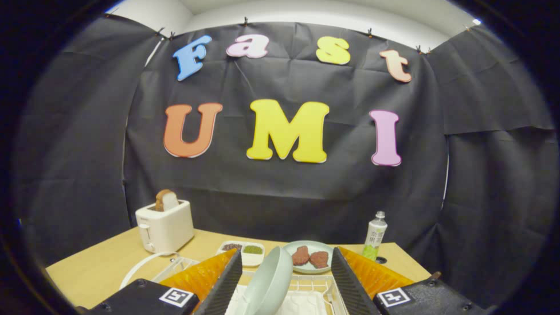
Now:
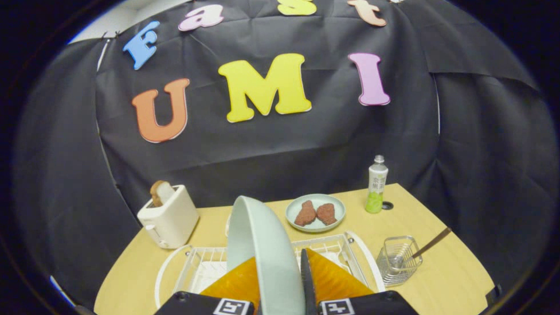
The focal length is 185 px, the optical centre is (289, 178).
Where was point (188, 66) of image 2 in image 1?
[225, 93]
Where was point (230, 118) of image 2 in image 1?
[249, 154]
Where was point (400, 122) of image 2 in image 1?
[407, 185]
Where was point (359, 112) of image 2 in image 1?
[370, 170]
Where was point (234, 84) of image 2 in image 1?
[261, 121]
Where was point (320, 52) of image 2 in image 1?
[345, 105]
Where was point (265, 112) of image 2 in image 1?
[283, 156]
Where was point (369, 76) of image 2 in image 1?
[385, 135]
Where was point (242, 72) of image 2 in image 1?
[271, 111]
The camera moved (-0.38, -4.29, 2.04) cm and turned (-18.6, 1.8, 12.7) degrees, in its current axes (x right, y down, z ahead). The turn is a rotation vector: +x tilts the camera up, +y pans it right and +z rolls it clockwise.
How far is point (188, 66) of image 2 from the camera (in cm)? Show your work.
Same point in image 1: (225, 93)
Lens distortion: too large to triangulate
Depth ≈ 56.7 cm
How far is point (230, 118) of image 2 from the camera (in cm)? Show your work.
Same point in image 1: (249, 154)
Lens distortion: too large to triangulate
Depth ≈ 69.9 cm
